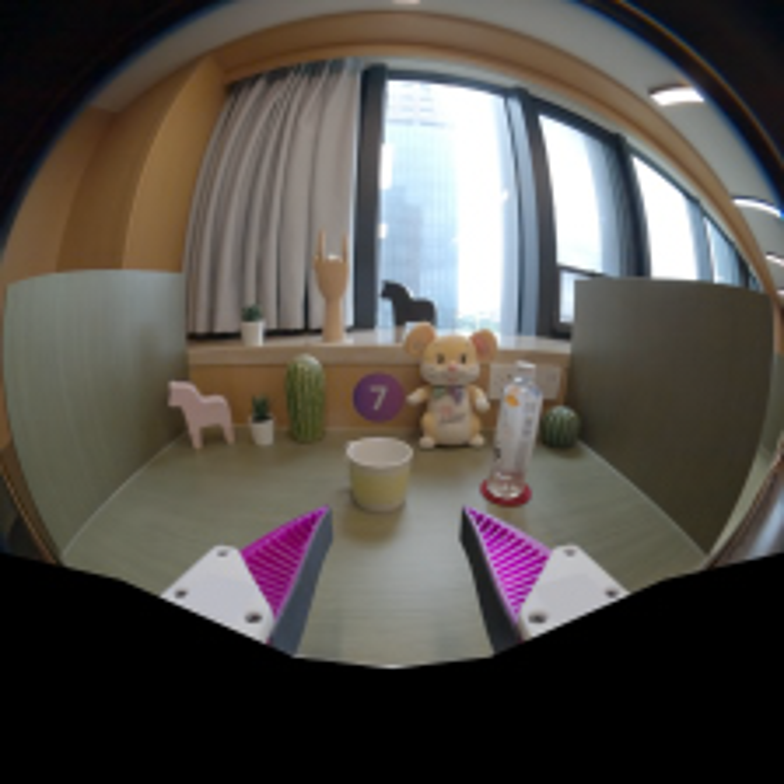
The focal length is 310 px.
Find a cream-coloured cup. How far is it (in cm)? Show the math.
Position in the image: (379, 470)
Endpoints: (351, 474), (407, 474)
Apparent size = 407 - 351 = 56 px
Real size ≈ 7.8 cm
Distance from the camera = focal length · real size / apparent size = 310 · 7.8 / 56 = 43.2 cm
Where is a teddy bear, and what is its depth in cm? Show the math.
Position in the image: (446, 362)
Endpoints: (449, 337), (449, 442)
Apparent size = 442 - 337 = 105 px
Real size ≈ 21.4 cm
Distance from the camera = focal length · real size / apparent size = 310 · 21.4 / 105 = 63.2 cm
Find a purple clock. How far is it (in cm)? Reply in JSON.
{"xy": [379, 397], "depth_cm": 70.6}
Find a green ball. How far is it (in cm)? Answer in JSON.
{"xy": [558, 428], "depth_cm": 60.4}
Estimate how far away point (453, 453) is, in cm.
61.4
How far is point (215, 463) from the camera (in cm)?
52.7
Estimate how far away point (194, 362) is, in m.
0.670
